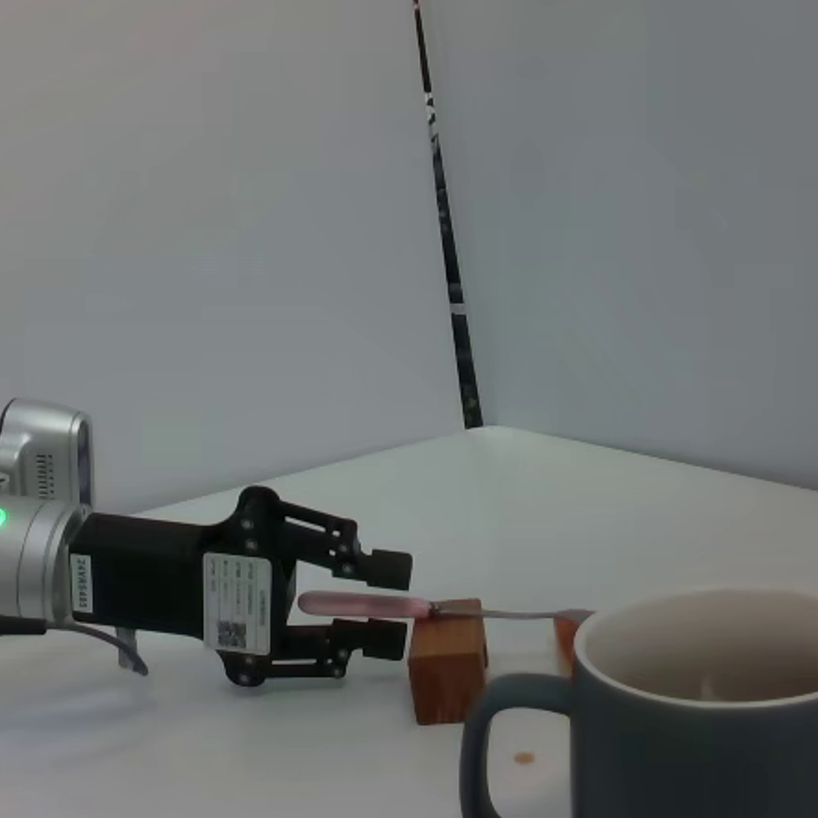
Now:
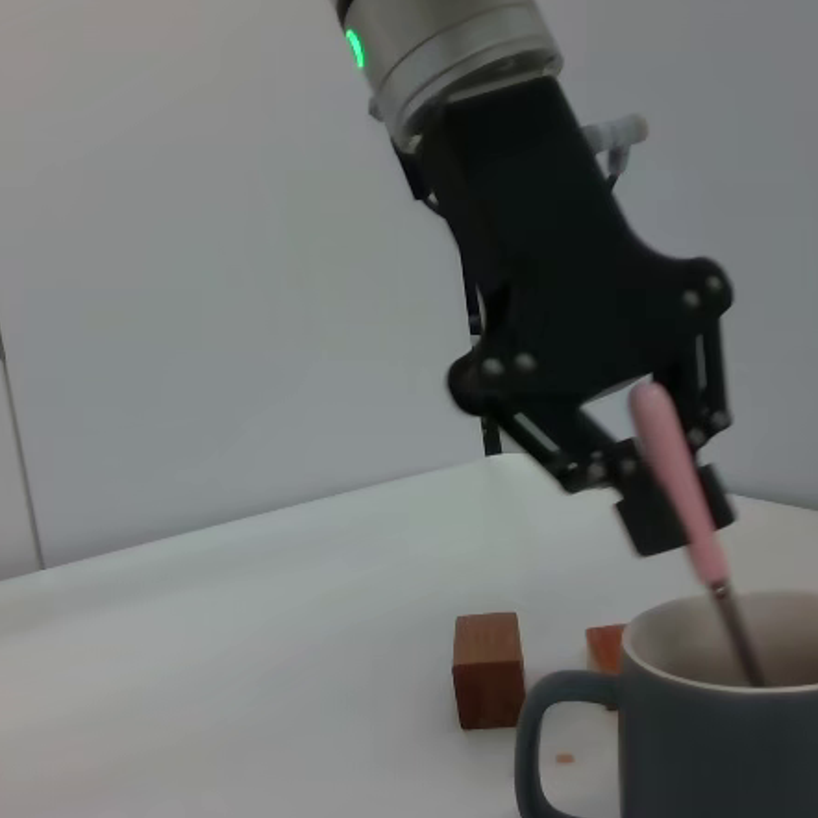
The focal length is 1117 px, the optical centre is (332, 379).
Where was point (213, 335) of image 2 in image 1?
[181, 303]
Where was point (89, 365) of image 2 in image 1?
[50, 334]
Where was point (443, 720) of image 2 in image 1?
[396, 716]
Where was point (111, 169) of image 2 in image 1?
[72, 128]
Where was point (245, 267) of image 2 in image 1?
[214, 232]
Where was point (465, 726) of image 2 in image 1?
[421, 721]
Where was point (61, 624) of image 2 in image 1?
hidden
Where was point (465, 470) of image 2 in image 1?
[447, 442]
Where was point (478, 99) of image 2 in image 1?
moved
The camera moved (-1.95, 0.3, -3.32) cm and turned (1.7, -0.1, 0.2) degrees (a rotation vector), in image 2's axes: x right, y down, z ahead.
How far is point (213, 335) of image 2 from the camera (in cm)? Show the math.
Same point in image 1: (181, 303)
Lens distortion: small
Corrected for the turn = (181, 303) rotated by (-1.7, 0.1, -0.2) degrees = (183, 337)
Shift in x = 183 - 213 = -30 px
Pixels from centre = 183 - 332 = -149 px
Depth = (focal length * move right - pixels from centre * move ahead) / shift = (1117 * (-1.95) - (-149) * (-3.32)) / (-30) = (-2178.15 - 494.68) / (-30) = -2672.83 / (-30) = 89.1 cm
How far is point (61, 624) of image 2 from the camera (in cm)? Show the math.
Same point in image 1: hidden, so can't triangulate
Depth by eye ~ 71.6 cm
